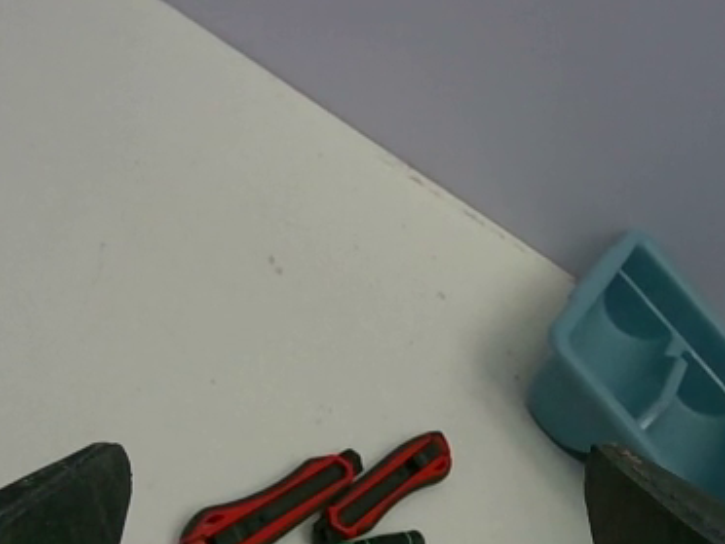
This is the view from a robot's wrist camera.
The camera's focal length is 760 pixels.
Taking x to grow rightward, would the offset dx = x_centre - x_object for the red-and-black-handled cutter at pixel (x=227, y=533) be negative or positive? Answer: positive
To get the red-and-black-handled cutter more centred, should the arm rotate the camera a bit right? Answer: no
